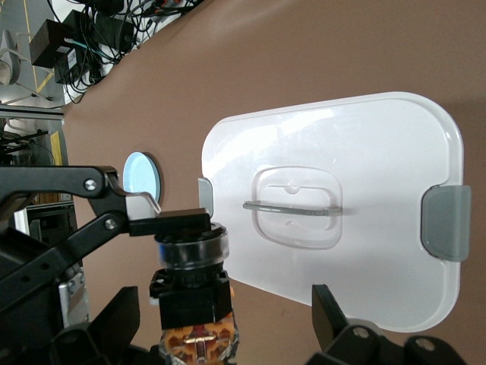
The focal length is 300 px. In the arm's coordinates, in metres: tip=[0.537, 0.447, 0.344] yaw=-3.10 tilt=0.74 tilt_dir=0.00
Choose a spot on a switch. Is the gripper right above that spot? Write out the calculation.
Switch: pixel (190, 293)
Going straight down, the gripper lands at: (355, 228)
Error right in the picture ~ 0.018 m (as if seen from straight overhead; perspective puts the point's pixel left of the landing spot)
Error up in the picture ~ 0.017 m (as if seen from straight overhead; perspective puts the point's pixel below the landing spot)
Picture right, in the arm's axes = (cos(yaw), sin(yaw)) = (cos(-3.10), sin(-3.10)) = (-0.999, -0.042)
Picture up, in the arm's axes = (-sin(yaw), cos(yaw)) = (0.042, -0.999)
Move = error right * picture right + error up * picture up = 0.018 * (-0.999, -0.042) + 0.017 * (0.042, -0.999) = (-0.017, -0.018) m
Target = tip + move = (0.537, 0.447) + (-0.017, -0.018) = (0.520, 0.429) m
Distance to move = sqrt((-0.017)**2 + (-0.018)**2) = 0.025 m
Lined up (within 0.02 m)? 0.025 >= 0.02, so no
